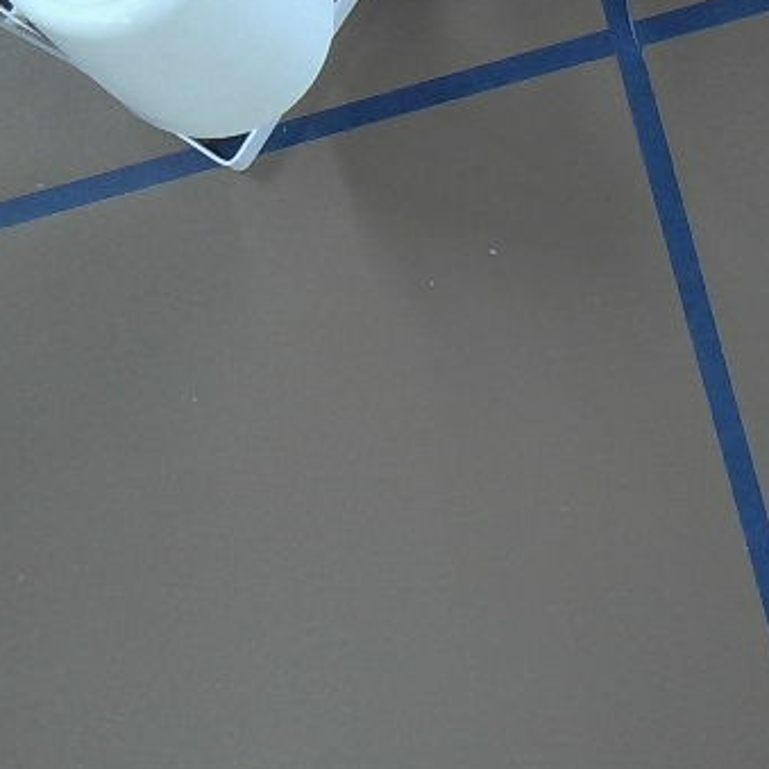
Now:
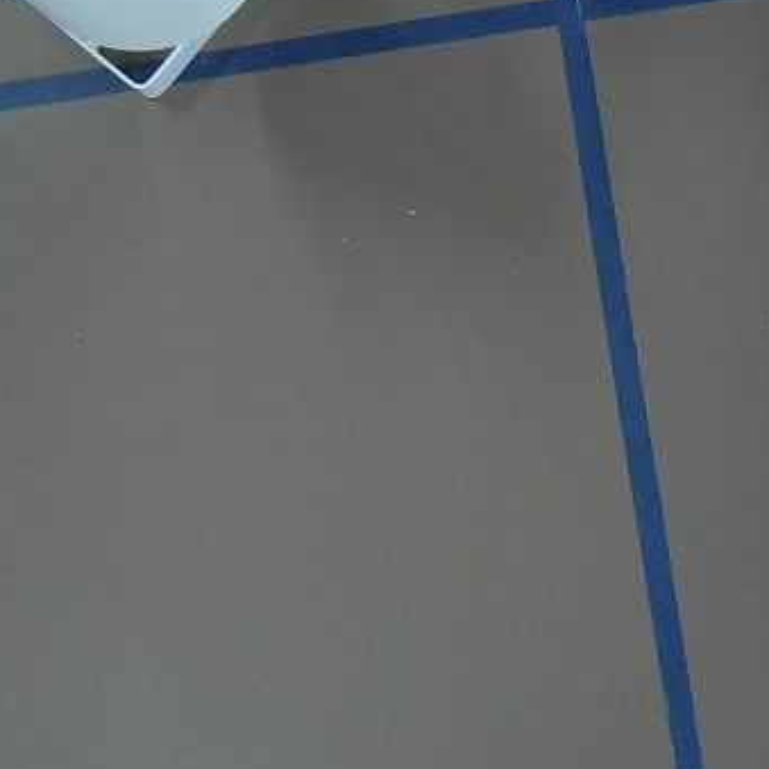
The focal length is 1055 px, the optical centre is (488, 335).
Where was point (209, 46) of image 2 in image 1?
[287, 116]
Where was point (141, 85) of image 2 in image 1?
[229, 160]
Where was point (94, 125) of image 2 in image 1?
[189, 203]
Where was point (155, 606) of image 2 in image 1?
[290, 648]
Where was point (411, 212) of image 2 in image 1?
[492, 250]
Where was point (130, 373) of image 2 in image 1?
[245, 430]
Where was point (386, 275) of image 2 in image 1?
[475, 314]
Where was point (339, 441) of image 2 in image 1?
[446, 477]
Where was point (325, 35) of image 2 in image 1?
[394, 91]
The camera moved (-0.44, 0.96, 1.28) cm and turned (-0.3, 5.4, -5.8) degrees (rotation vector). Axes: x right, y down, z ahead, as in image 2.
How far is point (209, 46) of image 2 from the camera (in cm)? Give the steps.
Match in image 1: (287, 116)
Lens distortion: small
With the camera's turn undone = (287, 116) rotated by (0.3, -5.4, 5.8) degrees = (206, 81)
Shift in y = 81 − 46 = 35 px
Pixels from centre = 81 − 335 = -254 px
Depth = (focal length × move down − pixels from centre × move ahead) / shift = (1055 × 0.96 − (-254) × 1.28) / 35 = (1012.8 − (-325.12)) / 35 = 1337.92 / 35 = 38.2 cm
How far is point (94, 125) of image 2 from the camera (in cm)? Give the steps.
Match in image 1: (189, 203)
Lens distortion: small
With the camera's turn undone = (189, 203) rotated by (0.3, -5.4, 5.8) degrees = (94, 158)
Shift in y = 158 − 125 = 33 px
Pixels from centre = 158 − 335 = -177 px
Depth = (focal length × move down − pixels from centre × move ahead) / shift = (1055 × 0.96 − (-177) × 1.28) / 33 = (1012.8 − (-226.56)) / 33 = 1239.36 / 33 = 37.6 cm
